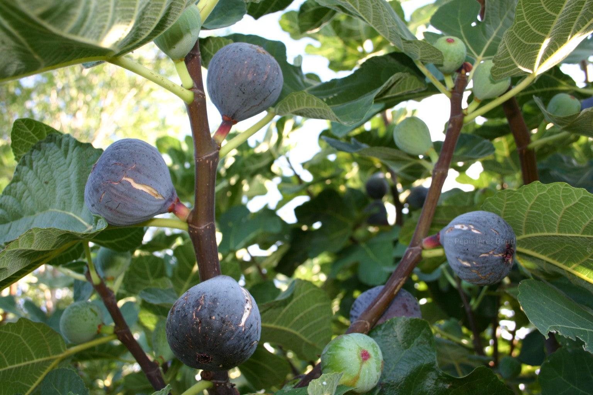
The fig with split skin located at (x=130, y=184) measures 4.8 cm across.
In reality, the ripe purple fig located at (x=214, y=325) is 4.9 cm wide.
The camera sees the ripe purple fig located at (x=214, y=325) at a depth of 31.6 cm.
